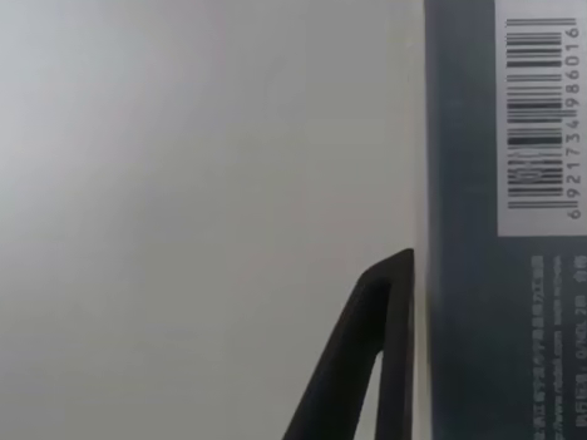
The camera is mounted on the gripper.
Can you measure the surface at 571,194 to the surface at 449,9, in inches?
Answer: Approximately 1.5 in.
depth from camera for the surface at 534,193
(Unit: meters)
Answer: The depth is 0.134 m.
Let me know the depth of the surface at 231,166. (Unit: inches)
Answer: About 9.0 in from the camera.
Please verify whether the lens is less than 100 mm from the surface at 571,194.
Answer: no
